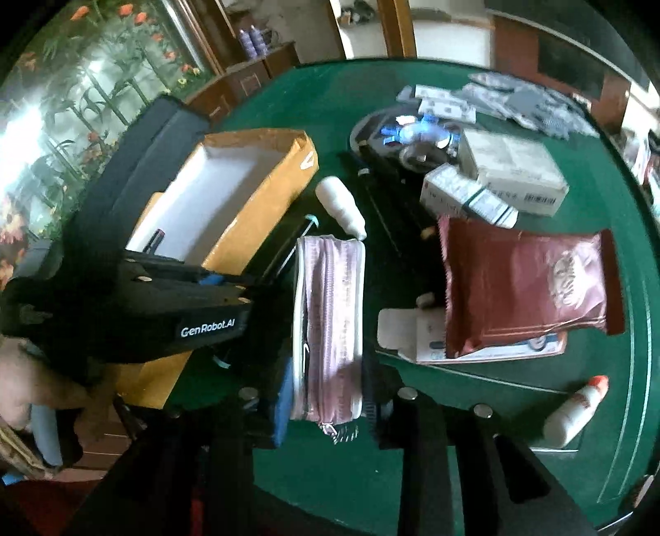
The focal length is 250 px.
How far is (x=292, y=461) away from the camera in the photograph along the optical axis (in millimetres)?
143

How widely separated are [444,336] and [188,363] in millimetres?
210

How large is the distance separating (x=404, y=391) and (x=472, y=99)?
45.5cm

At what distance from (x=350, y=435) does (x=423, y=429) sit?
104mm

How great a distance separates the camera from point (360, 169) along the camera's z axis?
10.09 inches

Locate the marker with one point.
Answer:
(295, 243)

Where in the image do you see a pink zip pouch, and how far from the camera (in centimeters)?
[327, 322], 11.2 centimeters

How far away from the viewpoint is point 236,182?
0.297m

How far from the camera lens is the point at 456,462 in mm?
116

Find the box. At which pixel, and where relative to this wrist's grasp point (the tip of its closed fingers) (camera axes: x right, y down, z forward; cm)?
(256,205), offset (-6.4, -10.2, 8.4)

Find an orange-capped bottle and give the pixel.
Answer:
[573, 412]

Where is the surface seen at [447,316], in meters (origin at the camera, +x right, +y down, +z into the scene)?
(0.067, 0.021, 0.131)

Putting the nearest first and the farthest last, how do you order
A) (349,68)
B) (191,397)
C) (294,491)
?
1. (294,491)
2. (191,397)
3. (349,68)

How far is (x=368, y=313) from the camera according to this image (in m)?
0.182

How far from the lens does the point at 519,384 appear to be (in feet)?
0.421

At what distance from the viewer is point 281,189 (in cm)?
23.5

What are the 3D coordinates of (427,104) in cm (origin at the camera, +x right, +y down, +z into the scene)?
(15.3, -26.7, 30.0)

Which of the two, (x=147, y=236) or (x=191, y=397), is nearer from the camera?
(x=191, y=397)

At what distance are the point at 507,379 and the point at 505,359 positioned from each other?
0.072 ft

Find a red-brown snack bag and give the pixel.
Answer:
(524, 288)

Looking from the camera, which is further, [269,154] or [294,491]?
[269,154]

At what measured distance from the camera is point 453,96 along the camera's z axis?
30.6 cm
